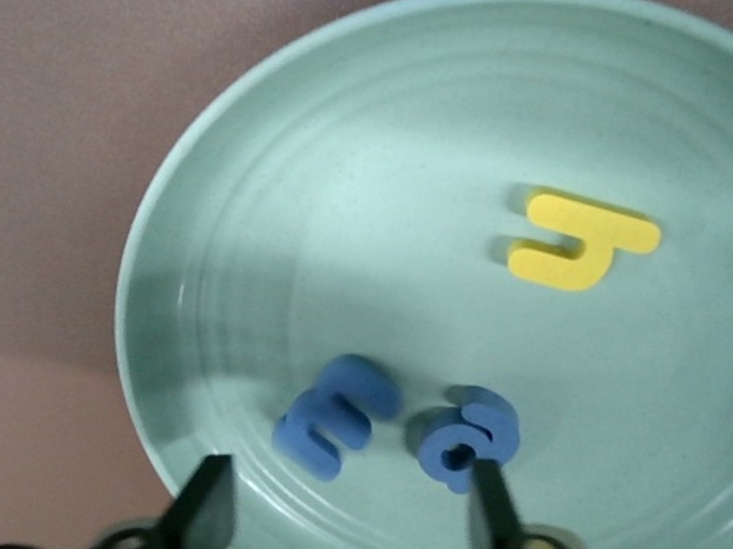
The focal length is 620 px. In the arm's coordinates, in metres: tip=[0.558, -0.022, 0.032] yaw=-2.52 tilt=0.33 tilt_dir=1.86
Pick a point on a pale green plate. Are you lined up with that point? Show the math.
Pale green plate: at (701, 396)
Going straight down, the gripper lands at: (365, 441)
Gap right in the image ≈ 0.097 m
Gap up in the image ≈ 0.018 m
Image right, in the arm's axes = (cos(yaw), sin(yaw)) = (cos(-2.52), sin(-2.52)) = (-0.813, -0.582)
Image up, in the arm's axes = (-sin(yaw), cos(yaw)) = (0.582, -0.813)
Move = gap right * image right + gap up * image up = 0.097 * (-0.813, -0.582) + 0.018 * (0.582, -0.813) = (-0.068, -0.071) m
Goal = tip + move = (0.558, -0.022) + (-0.068, -0.071) = (0.490, -0.093) m
Distance to move = sqrt((-0.068)^2 + (-0.071)^2) = 0.098 m
Lined up (within 0.02 m)? 0.098 >= 0.02, so no
